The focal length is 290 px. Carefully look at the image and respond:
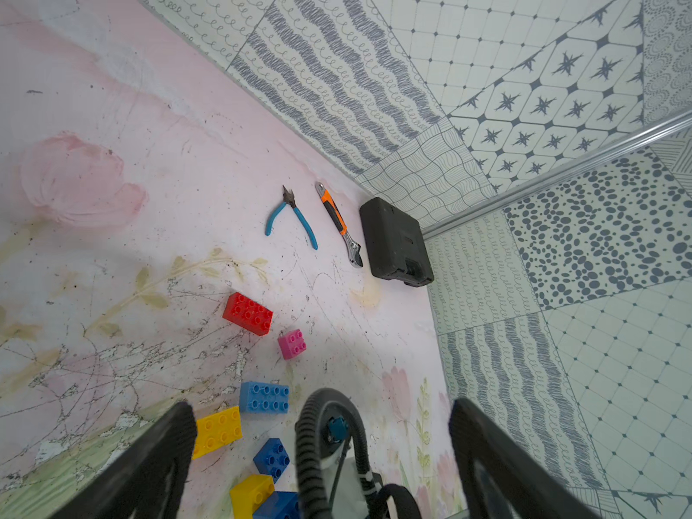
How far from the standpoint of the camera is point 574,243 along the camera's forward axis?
806 mm

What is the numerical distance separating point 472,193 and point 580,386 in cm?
53.4

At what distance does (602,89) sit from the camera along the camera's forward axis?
0.674 metres

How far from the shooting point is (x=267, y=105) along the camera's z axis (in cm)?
62.9

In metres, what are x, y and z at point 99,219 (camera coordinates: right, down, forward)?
(-0.270, -0.042, 0.295)

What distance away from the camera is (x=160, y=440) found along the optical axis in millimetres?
74

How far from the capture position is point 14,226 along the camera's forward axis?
24.0 centimetres

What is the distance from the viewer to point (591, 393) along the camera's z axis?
0.699m

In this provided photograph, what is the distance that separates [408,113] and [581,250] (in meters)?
0.550

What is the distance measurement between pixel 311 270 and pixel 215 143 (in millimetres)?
260

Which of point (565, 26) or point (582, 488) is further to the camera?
point (582, 488)

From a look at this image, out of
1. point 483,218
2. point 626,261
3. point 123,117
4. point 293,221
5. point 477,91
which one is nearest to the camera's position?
point 123,117

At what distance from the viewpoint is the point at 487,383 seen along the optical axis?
0.837 m

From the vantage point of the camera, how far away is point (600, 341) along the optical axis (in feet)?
2.347

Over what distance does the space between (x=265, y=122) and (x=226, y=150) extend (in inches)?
5.69

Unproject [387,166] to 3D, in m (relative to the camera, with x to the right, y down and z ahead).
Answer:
(0.110, -0.241, 0.811)

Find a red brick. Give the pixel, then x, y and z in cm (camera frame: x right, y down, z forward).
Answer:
(248, 314), at (-13.2, 6.8, 38.1)

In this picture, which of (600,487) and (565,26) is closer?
(565,26)
